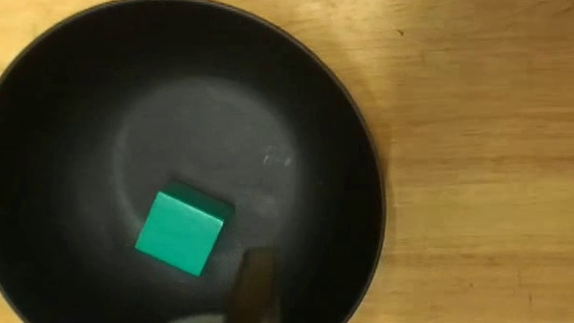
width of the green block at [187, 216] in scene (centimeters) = 3.4
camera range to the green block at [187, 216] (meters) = 0.331
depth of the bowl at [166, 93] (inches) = 13.4
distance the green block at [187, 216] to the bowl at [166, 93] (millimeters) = 61
